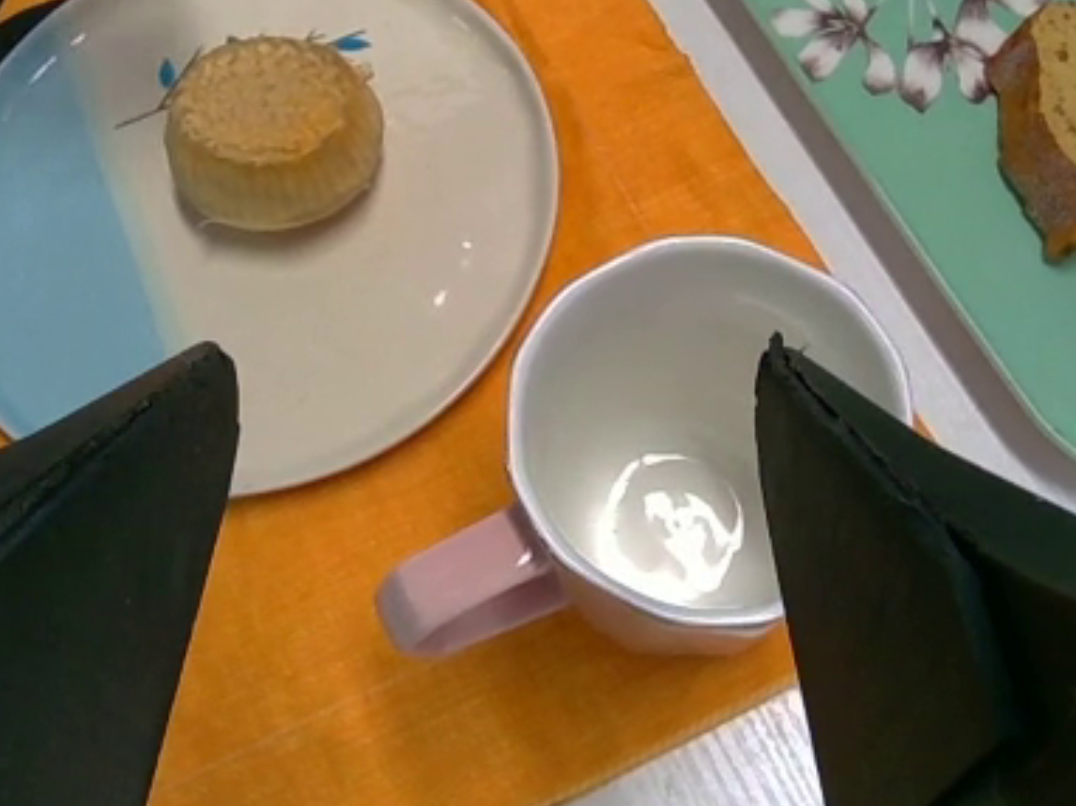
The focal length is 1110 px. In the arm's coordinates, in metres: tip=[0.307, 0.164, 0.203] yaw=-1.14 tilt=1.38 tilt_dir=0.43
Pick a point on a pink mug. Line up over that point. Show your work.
Pink mug: at (632, 528)
Going straight down, the gripper lands at: (515, 534)
Offset right in the picture ≈ 0.030 m
Offset up in the picture ≈ 0.022 m
Picture right, in the arm's axes = (cos(yaw), sin(yaw)) = (cos(-1.14), sin(-1.14)) = (0.418, -0.909)
Picture up, in the arm's axes = (-sin(yaw), cos(yaw)) = (0.909, 0.418)
Move = offset right * picture right + offset up * picture up = 0.030 * (0.418, -0.909) + 0.022 * (0.909, 0.418) = (0.033, -0.018) m
New position = tip + move = (0.307, 0.164) + (0.033, -0.018) = (0.340, 0.146) m
Distance to move = sqrt(0.033^2 + (-0.018)^2) = 0.038 m
Lined up before moving (within 0.02 m)? 0.038 >= 0.02, so no
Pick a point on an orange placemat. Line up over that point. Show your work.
Orange placemat: at (330, 767)
Going straight down, the gripper lands at: (515, 534)
Offset right in the picture ≈ -0.051 m
Offset up in the picture ≈ -0.039 m
Picture right, in the arm's axes = (cos(yaw), sin(yaw)) = (cos(-1.14), sin(-1.14)) = (0.418, -0.909)
Picture up, in the arm's axes = (-sin(yaw), cos(yaw)) = (0.909, 0.418)
Move = offset right * picture right + offset up * picture up = -0.051 * (0.418, -0.909) + (-0.039) * (0.909, 0.418) = (-0.057, 0.030) m
New position = tip + move = (0.307, 0.164) + (-0.057, 0.030) = (0.250, 0.194) m
Distance to move = sqrt((-0.057)^2 + 0.030^2) = 0.064 m
Lined up before moving (within 0.02 m)? 0.064 >= 0.02, so no
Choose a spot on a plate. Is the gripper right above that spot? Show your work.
Plate: at (69, 269)
Going straight down, the gripper lands at: (515, 534)
Offset right in the picture ≈ -0.150 m
Offset up in the picture ≈ 0.107 m
Picture right, in the arm's axes = (cos(yaw), sin(yaw)) = (cos(-1.14), sin(-1.14)) = (0.418, -0.909)
Picture up, in the arm's axes = (-sin(yaw), cos(yaw)) = (0.909, 0.418)
Move = offset right * picture right + offset up * picture up = -0.150 * (0.418, -0.909) + 0.107 * (0.909, 0.418) = (0.035, 0.181) m
New position = tip + move = (0.307, 0.164) + (0.035, 0.181) = (0.342, 0.345) m
Distance to move = sqrt(0.035^2 + 0.181^2) = 0.184 m
Lined up (within 0.02 m)? 0.184 >= 0.02, so no
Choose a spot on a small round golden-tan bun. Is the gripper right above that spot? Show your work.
Small round golden-tan bun: at (274, 122)
Going straight down, the gripper lands at: (515, 534)
Offset right in the picture ≈ -0.076 m
Offset up in the picture ≈ 0.135 m
Picture right, in the arm's axes = (cos(yaw), sin(yaw)) = (cos(-1.14), sin(-1.14)) = (0.418, -0.909)
Picture up, in the arm's axes = (-sin(yaw), cos(yaw)) = (0.909, 0.418)
Move = offset right * picture right + offset up * picture up = -0.076 * (0.418, -0.909) + 0.135 * (0.909, 0.418) = (0.091, 0.126) m
New position = tip + move = (0.307, 0.164) + (0.091, 0.126) = (0.398, 0.290) m
Distance to move = sqrt(0.091^2 + 0.126^2) = 0.155 m
Lined up (within 0.02 m)? 0.155 >= 0.02, so no
